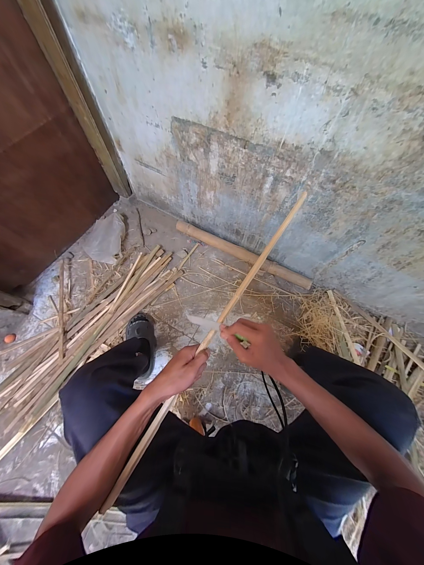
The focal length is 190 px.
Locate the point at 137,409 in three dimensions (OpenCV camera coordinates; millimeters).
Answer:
(-133, 227, 339)

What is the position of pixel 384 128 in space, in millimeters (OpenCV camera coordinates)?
(430, -384, 472)

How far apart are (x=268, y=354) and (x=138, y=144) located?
1.096 meters

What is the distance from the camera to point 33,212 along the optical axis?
921mm

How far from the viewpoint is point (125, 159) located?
1055 millimetres

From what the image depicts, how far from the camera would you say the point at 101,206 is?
1227 millimetres

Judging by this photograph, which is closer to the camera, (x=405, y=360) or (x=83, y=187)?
(x=405, y=360)

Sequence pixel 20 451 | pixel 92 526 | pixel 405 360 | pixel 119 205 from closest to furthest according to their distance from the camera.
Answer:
1. pixel 92 526
2. pixel 20 451
3. pixel 405 360
4. pixel 119 205

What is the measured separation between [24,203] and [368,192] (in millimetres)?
1384

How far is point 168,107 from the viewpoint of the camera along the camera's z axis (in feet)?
2.305

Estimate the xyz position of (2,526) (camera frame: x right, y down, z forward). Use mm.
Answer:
(-776, 903, 701)

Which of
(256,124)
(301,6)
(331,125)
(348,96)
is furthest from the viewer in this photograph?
(256,124)

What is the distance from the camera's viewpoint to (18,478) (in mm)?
766

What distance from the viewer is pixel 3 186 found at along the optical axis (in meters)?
0.786

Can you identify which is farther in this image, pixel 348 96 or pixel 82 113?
pixel 82 113

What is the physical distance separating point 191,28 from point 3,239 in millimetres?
1077

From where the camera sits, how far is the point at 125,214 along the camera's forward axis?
127.2 centimetres

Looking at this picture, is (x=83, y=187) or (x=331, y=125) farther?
(x=83, y=187)

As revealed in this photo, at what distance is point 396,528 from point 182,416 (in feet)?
2.405

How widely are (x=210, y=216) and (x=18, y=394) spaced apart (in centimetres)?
126.3

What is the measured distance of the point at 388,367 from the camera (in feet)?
3.061

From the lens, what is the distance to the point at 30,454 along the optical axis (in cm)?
80.3

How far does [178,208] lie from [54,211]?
65.4 centimetres
